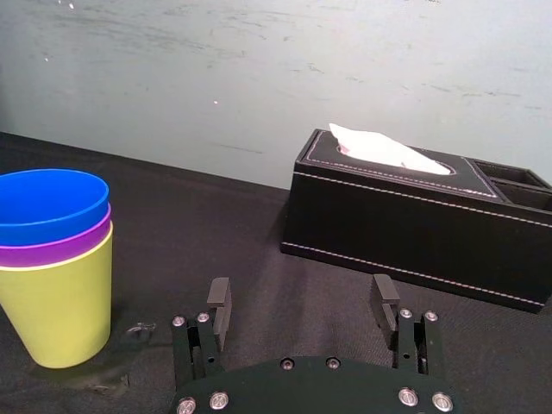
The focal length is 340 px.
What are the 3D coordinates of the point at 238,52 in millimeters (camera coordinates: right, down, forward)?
(-78, -306, 645)

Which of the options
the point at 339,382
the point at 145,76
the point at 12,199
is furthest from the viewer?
the point at 145,76

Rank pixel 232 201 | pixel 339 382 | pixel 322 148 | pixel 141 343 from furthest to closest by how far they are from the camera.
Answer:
1. pixel 232 201
2. pixel 322 148
3. pixel 141 343
4. pixel 339 382

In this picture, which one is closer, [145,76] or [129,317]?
[129,317]

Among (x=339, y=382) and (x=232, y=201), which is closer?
(x=339, y=382)

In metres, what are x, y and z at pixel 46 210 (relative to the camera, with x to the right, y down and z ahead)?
(-0.134, -0.001, 0.194)

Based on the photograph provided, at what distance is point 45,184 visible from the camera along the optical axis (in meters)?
0.189

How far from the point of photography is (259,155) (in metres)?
0.727

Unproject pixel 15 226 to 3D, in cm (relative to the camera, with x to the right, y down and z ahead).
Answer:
(-10.9, 0.6, 13.9)

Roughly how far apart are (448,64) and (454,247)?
0.425 m

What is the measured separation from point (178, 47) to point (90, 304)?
620 mm

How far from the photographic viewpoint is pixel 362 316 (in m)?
0.271

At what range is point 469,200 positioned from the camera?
0.875 ft

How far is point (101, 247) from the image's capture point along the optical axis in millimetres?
175

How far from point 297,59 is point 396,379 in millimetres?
612

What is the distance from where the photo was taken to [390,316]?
0.523 feet

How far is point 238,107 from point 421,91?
1.142ft

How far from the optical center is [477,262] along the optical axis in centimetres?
28.9

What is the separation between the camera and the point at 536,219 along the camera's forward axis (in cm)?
26.1

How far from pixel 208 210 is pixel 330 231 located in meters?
0.152

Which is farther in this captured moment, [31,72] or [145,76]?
[31,72]

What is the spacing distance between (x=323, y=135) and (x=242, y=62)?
0.367 metres

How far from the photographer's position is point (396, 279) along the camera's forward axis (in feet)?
1.036
